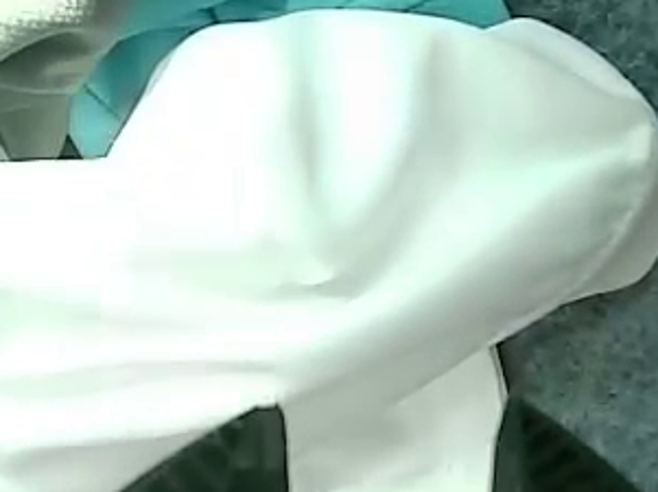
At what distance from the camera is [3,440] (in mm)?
174

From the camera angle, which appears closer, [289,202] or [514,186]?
[289,202]

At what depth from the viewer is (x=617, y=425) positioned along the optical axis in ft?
0.781

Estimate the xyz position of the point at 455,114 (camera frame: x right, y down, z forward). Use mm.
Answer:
(24, -25, 190)

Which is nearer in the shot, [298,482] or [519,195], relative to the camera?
[519,195]

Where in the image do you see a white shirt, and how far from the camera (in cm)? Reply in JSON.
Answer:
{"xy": [195, 296], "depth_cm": 16.8}

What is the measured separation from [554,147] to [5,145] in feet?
0.381

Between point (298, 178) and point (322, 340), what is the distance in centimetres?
2.9

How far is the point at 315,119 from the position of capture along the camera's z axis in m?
0.178

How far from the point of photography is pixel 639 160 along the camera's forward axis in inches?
7.82

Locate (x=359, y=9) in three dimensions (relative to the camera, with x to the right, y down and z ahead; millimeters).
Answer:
(6, -48, 201)

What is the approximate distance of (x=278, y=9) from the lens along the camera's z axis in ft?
0.677

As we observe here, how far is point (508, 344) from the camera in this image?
23.8 cm

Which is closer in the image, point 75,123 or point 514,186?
point 514,186

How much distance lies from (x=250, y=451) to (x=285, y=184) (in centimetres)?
6.2

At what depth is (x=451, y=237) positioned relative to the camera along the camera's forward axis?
0.186 m

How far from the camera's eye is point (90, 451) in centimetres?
17.6

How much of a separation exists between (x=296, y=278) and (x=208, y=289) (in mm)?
16
